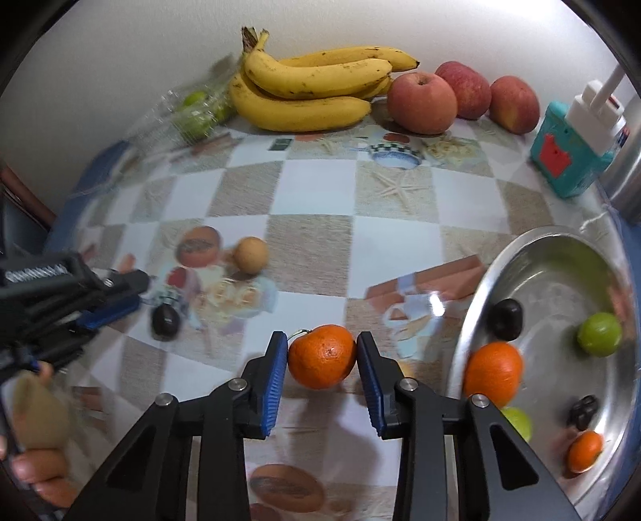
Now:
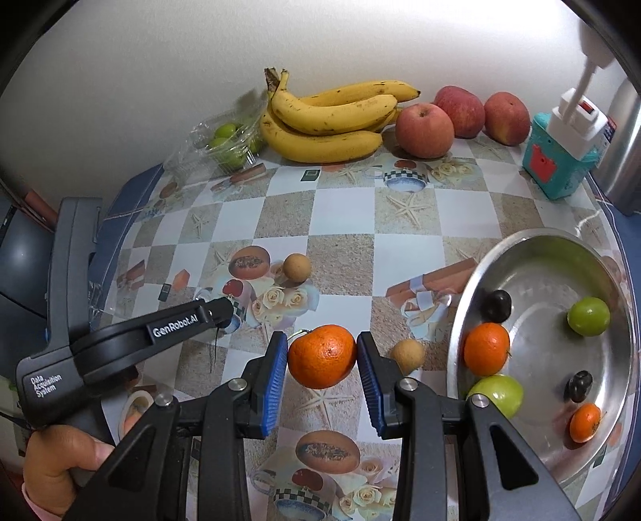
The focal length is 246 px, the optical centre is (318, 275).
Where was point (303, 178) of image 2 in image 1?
[270, 148]
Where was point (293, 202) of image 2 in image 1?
[256, 175]
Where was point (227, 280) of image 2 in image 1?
[172, 268]
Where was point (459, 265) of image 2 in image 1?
[460, 264]
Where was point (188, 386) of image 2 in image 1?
[129, 392]
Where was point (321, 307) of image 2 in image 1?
[280, 309]
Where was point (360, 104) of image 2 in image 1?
[347, 66]
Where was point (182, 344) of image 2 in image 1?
[124, 343]
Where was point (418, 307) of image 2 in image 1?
[406, 315]
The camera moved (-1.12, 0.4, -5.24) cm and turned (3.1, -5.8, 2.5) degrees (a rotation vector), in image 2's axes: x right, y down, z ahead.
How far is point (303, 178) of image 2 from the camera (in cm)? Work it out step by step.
Same point in image 1: (270, 148)
Lens distortion: too large to triangulate
Estimated depth ≈ 28.7 cm
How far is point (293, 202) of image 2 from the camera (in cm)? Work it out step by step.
Same point in image 1: (256, 175)
Lens distortion: too large to triangulate
Estimated depth ≈ 27.4 cm
